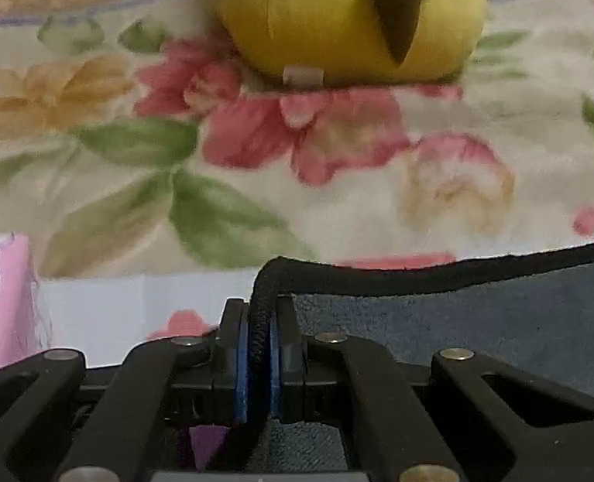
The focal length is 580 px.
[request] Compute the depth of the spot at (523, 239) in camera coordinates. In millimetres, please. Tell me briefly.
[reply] I'd say 325 mm.
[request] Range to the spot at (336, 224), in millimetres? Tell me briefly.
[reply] 328 mm or so.
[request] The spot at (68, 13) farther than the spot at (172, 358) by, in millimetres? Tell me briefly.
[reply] 454 mm more distance.
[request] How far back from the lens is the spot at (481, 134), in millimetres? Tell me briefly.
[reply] Around 412 mm.
